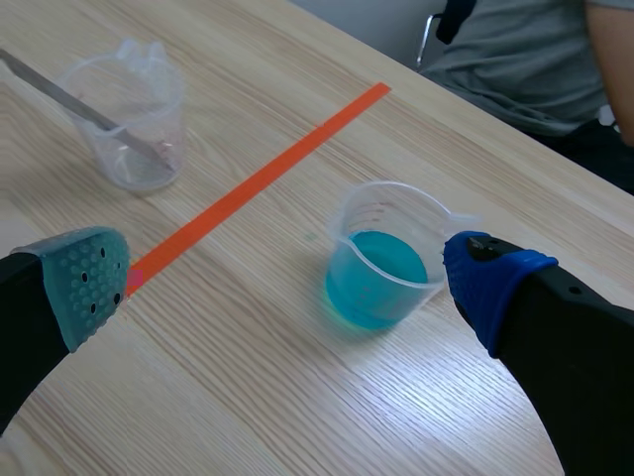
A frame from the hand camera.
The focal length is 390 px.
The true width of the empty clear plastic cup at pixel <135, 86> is 0.08 m.
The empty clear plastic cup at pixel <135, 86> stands 0.09 m high.
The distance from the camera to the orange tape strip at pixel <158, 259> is 0.32 m.
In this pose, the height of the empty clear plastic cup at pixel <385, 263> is 0.09 m.
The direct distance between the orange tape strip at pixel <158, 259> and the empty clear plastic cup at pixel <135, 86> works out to 0.16 m.
